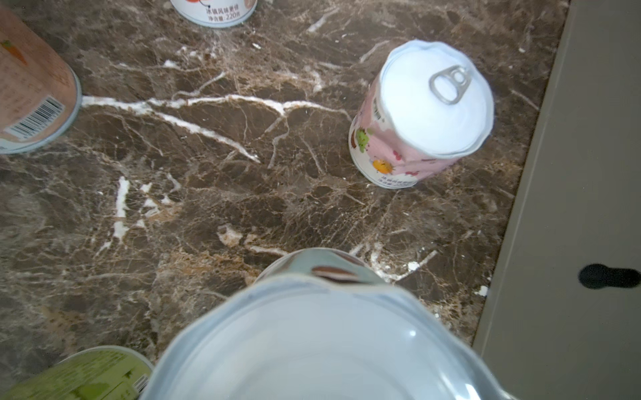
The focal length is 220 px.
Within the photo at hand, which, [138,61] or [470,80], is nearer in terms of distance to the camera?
[470,80]

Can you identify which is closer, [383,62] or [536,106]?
[383,62]

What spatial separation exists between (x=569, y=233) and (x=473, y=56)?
181 mm

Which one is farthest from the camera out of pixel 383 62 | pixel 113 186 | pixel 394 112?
pixel 383 62

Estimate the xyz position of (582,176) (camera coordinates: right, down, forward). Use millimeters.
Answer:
(192, -16, 163)

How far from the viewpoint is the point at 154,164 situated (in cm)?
15.7

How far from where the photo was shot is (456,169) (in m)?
0.200

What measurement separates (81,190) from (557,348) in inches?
11.84

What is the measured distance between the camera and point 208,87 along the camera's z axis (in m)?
0.176

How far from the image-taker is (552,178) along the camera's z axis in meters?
0.182

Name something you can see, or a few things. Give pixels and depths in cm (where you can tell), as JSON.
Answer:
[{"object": "pale-blue can", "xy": [312, 346]}, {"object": "green can", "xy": [87, 374], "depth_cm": 10.4}]

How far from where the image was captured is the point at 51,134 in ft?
0.481

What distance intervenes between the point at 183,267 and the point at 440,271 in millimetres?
187

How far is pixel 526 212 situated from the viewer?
0.187 metres

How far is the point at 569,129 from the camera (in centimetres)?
19.2

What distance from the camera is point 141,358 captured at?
0.431 ft

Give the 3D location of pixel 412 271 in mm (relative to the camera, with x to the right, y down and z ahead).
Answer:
(73, 51, 173)

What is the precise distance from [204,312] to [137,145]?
4.64 inches
